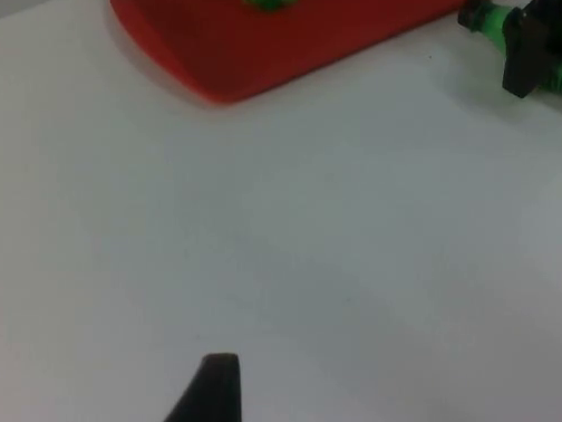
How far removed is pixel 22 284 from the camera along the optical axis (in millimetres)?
489

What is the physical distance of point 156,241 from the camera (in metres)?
0.51

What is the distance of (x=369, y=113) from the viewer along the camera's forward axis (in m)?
0.59

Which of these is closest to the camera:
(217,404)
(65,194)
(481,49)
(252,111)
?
(217,404)

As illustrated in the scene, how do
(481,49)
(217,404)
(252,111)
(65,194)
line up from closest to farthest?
1. (217,404)
2. (65,194)
3. (252,111)
4. (481,49)

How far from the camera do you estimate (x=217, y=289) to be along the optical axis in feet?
1.58

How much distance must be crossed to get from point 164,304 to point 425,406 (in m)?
0.18

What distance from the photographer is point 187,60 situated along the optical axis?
62.2 centimetres

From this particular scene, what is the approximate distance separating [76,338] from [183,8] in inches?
14.92

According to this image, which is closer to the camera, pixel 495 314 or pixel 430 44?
pixel 495 314

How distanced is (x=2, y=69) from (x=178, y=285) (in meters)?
0.32

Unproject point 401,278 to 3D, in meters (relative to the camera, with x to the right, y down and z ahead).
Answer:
(0.084, 0.047, 0.481)

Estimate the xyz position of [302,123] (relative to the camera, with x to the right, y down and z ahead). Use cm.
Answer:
(1.9, -7.5, 58.7)

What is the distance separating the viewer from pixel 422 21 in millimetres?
667

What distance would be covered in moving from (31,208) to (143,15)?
229 millimetres

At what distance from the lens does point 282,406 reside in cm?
42.3

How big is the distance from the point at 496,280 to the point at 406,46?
0.877 ft

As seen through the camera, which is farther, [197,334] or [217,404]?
[197,334]

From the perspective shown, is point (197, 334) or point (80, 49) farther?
point (80, 49)

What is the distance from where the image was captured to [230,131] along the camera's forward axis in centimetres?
58.5

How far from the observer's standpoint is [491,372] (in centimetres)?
43.4

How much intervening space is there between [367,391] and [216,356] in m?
0.10

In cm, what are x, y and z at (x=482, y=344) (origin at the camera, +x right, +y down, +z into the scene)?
(12.9, 8.6, 44.6)
